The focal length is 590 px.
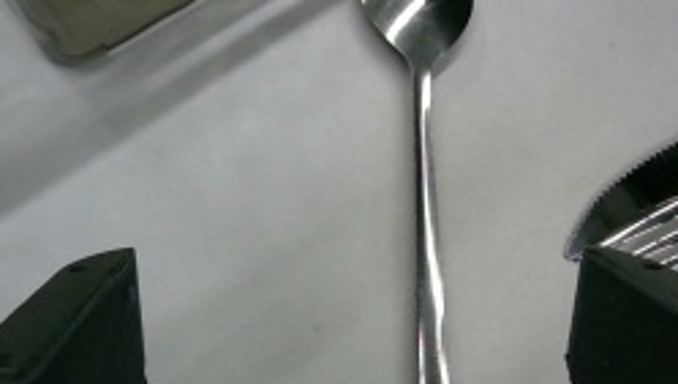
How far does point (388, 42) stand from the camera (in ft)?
0.598

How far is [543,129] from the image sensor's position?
0.595 ft

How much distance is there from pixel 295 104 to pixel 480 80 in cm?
5.7

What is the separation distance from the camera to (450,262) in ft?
0.531

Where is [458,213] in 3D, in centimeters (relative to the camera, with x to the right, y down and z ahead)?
(3.3, 0.6, 16.7)

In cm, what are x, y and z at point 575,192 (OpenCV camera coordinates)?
(6.9, 0.0, 17.6)

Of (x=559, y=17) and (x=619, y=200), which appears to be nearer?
(x=619, y=200)

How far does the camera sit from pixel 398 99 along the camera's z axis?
17.6 centimetres

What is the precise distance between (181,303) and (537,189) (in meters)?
0.105

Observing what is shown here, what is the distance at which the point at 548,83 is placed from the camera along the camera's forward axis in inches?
7.38

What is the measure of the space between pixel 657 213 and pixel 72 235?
0.157 metres

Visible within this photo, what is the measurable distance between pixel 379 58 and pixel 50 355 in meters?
0.137

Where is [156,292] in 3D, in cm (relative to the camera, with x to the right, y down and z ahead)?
(-4.6, 2.6, 14.5)

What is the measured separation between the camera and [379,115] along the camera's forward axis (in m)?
0.174

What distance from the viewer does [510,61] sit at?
18.8 cm

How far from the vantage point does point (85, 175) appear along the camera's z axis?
0.500 ft

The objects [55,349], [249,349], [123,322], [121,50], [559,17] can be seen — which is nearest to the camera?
[55,349]

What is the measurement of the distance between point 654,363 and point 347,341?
0.082 metres

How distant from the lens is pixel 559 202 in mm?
174

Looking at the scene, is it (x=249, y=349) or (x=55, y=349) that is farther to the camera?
(x=249, y=349)

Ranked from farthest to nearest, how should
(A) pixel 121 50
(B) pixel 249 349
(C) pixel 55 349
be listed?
(A) pixel 121 50
(B) pixel 249 349
(C) pixel 55 349

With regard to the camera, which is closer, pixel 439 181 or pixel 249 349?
pixel 249 349

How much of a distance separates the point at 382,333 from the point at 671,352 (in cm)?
8.3
